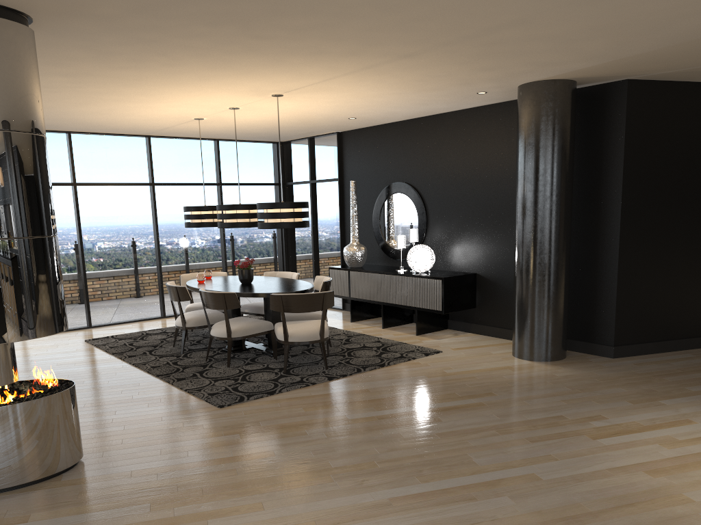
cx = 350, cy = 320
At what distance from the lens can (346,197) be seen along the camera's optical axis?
922 centimetres

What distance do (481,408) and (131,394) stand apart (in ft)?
10.1

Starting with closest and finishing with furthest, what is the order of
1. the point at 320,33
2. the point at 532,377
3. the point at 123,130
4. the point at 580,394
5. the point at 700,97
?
1. the point at 320,33
2. the point at 580,394
3. the point at 532,377
4. the point at 700,97
5. the point at 123,130

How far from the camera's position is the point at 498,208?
7085mm

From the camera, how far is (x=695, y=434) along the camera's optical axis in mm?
4160

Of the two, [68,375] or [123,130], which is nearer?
[68,375]

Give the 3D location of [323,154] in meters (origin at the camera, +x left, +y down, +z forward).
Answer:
(0.42, -2.60, 9.48)

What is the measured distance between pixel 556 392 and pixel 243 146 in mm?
6826

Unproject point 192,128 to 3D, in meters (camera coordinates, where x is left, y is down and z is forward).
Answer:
(2.18, -2.64, 8.33)

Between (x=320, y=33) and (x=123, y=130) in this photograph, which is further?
(x=123, y=130)

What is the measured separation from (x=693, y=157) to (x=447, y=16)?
3.76 metres

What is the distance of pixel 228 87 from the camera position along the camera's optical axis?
5.64 meters

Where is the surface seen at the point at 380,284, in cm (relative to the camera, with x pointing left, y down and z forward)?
(-40, -48, 796)

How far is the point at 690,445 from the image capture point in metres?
3.98

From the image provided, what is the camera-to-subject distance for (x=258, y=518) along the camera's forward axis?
3.19m

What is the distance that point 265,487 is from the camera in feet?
11.7

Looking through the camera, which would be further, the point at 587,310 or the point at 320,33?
the point at 587,310

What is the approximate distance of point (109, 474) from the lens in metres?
3.79

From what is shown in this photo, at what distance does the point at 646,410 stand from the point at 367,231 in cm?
516

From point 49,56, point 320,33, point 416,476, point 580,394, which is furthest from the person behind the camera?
point 580,394

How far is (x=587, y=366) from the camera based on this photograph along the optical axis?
19.6 feet

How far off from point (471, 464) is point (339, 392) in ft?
5.93

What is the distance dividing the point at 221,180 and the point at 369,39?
19.5 ft
